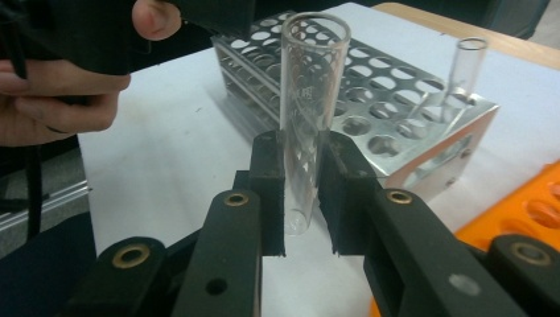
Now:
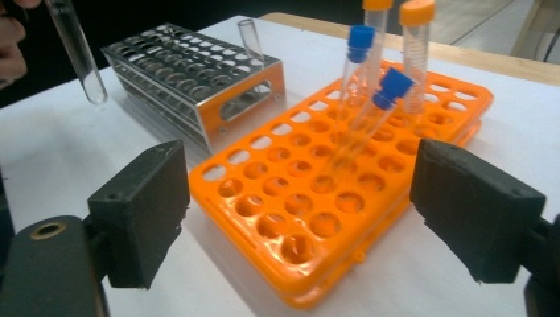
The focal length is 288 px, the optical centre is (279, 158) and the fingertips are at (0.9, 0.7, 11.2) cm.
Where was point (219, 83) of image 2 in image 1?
[408, 134]
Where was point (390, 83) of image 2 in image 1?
out of view
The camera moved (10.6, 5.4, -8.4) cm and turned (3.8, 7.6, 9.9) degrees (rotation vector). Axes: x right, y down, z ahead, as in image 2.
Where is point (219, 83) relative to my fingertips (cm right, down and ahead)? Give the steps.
Match in image 1: (408, 134)
Lens distortion: small
Corrected for the turn = (408, 134) rotated by (-3.8, -7.6, -9.9) degrees = (360, 136)
Shift in x = 360 - 219 = 141 px
Pixels from centre = 360 - 279 = 81 px
Depth = (focal length * move right - pixels from centre * move ahead) / shift = (288 * 10.6 - 81 * (-8.4)) / 141 = (3052.8 - (-680.4)) / 141 = 3733.2 / 141 = 26.5 cm
Right of the camera = (x - centre x) * depth / focal length = (219 - 279) * 26.5 / 288 = -5.5 cm
Down from the camera = (y - centre y) * depth / focal length = (83 - 158) * 26.5 / 288 = -6.9 cm
From the fingertips = (right, down, depth) - fingertips = (-5.5, -6.9, 26.5) - (0.9, 0.7, 11.2) = (-6.4, -7.6, 15.3) cm
Is that point where the fingertips would close? no
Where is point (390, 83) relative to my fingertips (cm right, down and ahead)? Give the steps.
Match in image 1: out of view, so can't triangulate
Depth by eye ≈ 15.4 cm
Right of the camera = (x - centre x) * depth / focal length = (390 - 279) * 15.4 / 288 = 5.9 cm
Down from the camera = (y - centre y) * depth / focal length = (83 - 158) * 15.4 / 288 = -4.0 cm
From the fingertips = (right, down, depth) - fingertips = (5.9, -4.0, 15.4) - (0.9, 0.7, 11.2) = (5.0, -4.7, 4.2) cm
Is that point where the fingertips would close? no
